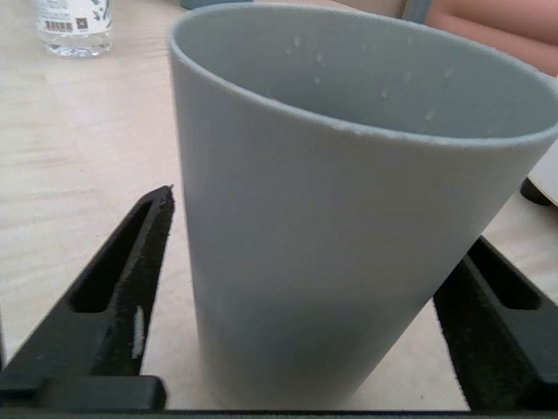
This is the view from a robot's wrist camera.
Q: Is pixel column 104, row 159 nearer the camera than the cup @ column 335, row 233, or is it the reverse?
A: The cup @ column 335, row 233 is closer.
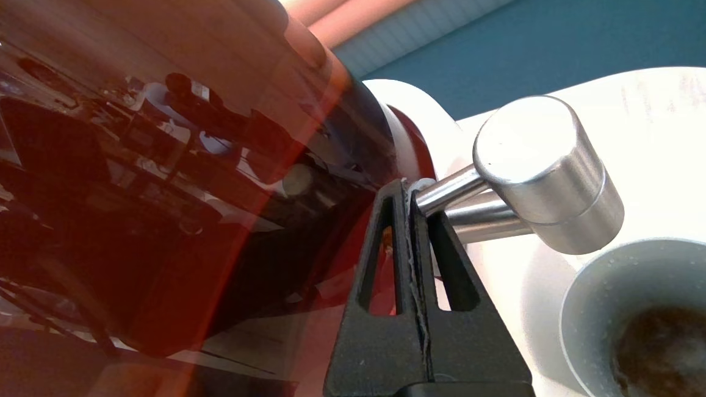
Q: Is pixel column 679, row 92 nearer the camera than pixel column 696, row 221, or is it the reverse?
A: Pixel column 696, row 221 is closer.
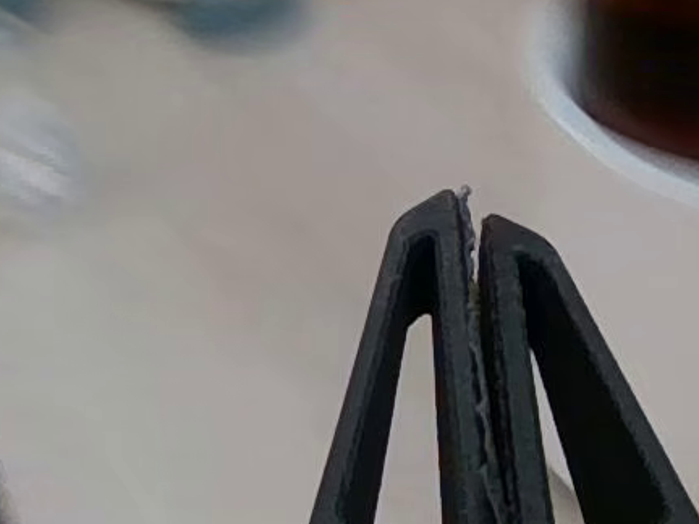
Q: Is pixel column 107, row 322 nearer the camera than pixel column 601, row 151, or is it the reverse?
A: Pixel column 601, row 151 is closer.
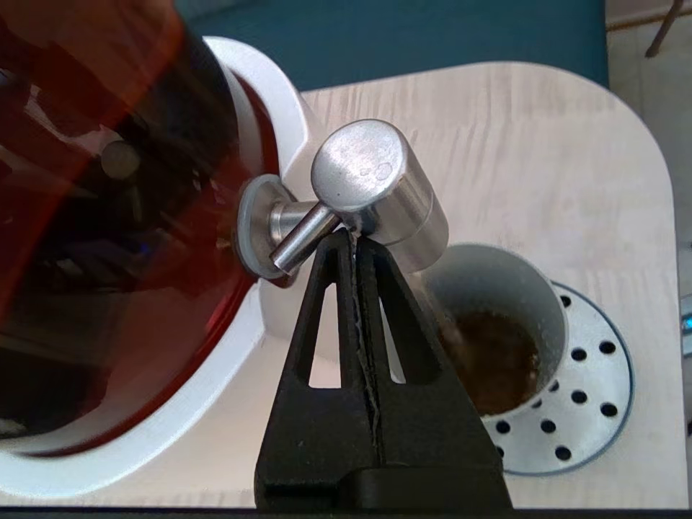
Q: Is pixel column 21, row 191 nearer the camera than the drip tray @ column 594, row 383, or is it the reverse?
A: Pixel column 21, row 191 is closer.
